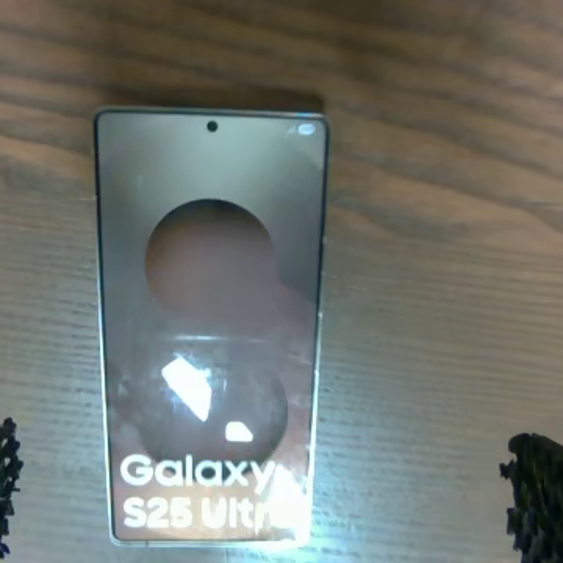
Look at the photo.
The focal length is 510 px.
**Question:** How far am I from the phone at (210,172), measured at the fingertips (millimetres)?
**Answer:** 101

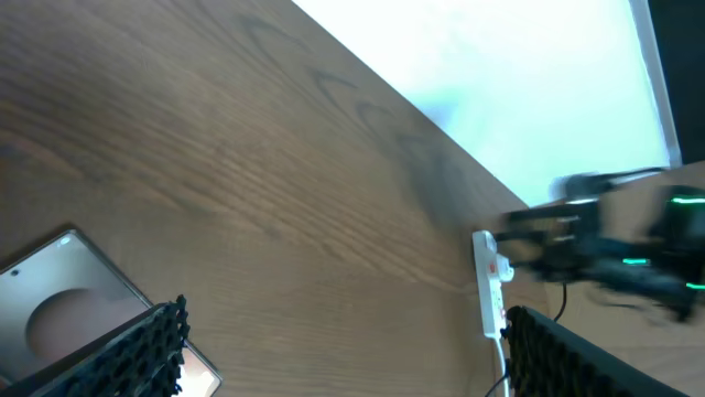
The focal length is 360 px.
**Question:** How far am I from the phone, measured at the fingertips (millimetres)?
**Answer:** 235

